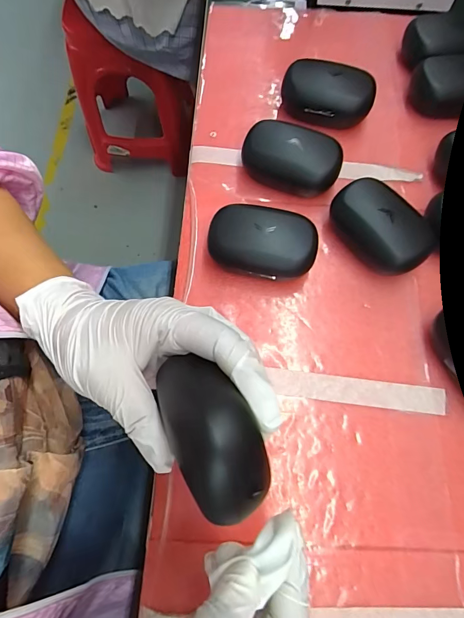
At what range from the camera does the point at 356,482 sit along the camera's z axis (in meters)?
0.25

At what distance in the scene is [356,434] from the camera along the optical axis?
262mm

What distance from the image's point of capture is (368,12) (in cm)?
42.0

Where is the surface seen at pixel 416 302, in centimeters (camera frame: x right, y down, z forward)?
(15.2, -0.5, 29.8)

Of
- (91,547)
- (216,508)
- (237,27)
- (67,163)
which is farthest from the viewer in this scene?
(67,163)

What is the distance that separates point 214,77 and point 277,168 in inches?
6.10

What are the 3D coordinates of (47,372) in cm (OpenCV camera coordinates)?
(-13.5, 4.7, 26.6)

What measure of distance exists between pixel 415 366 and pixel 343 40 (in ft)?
1.26

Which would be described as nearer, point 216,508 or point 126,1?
point 216,508

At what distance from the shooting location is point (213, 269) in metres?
0.31

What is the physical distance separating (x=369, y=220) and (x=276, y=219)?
0.233ft

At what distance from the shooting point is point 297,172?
0.31 m

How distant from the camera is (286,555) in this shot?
0.16 meters

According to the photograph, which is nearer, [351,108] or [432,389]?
[432,389]

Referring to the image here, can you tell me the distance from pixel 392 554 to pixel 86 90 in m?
1.25

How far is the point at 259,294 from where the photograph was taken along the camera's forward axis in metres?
0.30

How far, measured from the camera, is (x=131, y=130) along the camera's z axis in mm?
1497

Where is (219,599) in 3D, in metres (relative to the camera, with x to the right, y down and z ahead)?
(-0.005, 0.122, 0.152)

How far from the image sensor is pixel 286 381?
275 mm

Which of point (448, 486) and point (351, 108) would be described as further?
point (351, 108)

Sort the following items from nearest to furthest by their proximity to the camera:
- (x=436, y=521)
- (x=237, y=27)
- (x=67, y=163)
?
(x=436, y=521)
(x=237, y=27)
(x=67, y=163)

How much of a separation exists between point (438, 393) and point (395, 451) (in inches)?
2.18

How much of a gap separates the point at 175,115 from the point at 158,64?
18.5 centimetres
